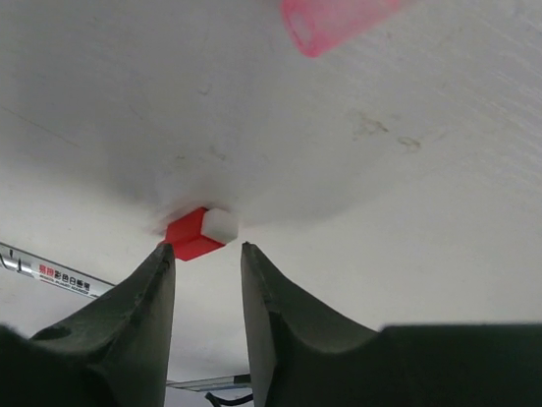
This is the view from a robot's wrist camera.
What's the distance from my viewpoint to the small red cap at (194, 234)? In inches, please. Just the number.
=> 5.9
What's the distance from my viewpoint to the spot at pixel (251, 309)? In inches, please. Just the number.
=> 4.4
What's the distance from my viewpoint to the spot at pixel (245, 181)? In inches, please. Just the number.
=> 5.3
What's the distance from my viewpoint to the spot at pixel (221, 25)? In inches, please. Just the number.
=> 3.3
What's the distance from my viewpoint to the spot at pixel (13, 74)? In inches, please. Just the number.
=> 3.8
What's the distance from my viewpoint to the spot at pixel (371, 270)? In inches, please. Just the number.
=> 7.5
